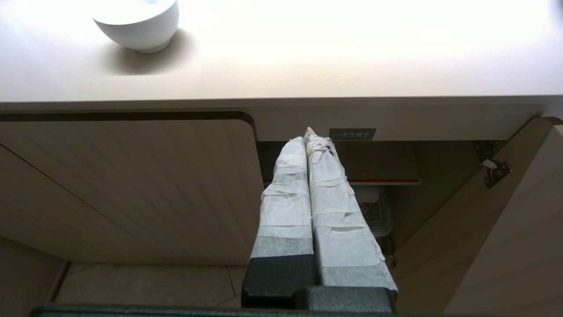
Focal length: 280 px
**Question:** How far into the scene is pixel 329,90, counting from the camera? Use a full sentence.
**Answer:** Along the camera's viewing axis, pixel 329,90 is 0.351 m out.

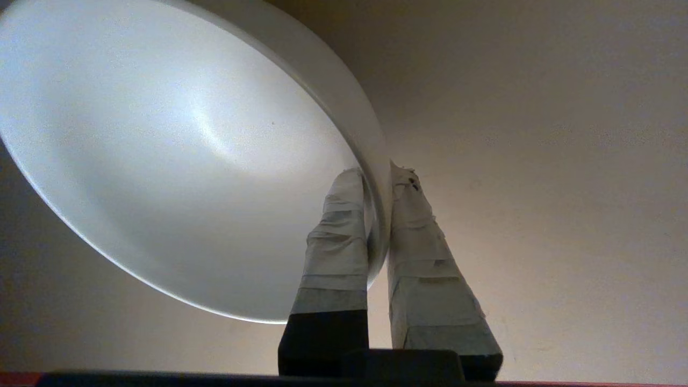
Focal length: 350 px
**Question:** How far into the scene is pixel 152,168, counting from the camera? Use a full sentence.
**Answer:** Along the camera's viewing axis, pixel 152,168 is 0.229 m out.

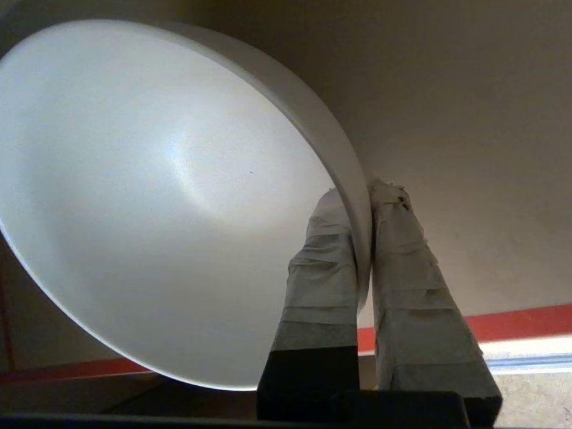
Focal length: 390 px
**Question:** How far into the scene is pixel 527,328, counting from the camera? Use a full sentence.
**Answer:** Along the camera's viewing axis, pixel 527,328 is 0.122 m out.

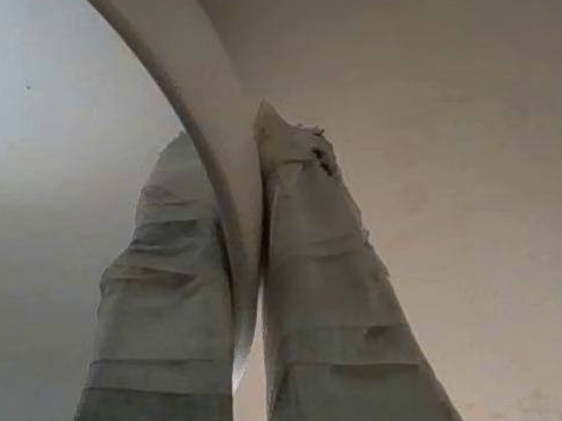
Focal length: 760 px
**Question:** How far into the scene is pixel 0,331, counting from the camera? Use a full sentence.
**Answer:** Along the camera's viewing axis, pixel 0,331 is 0.215 m out.

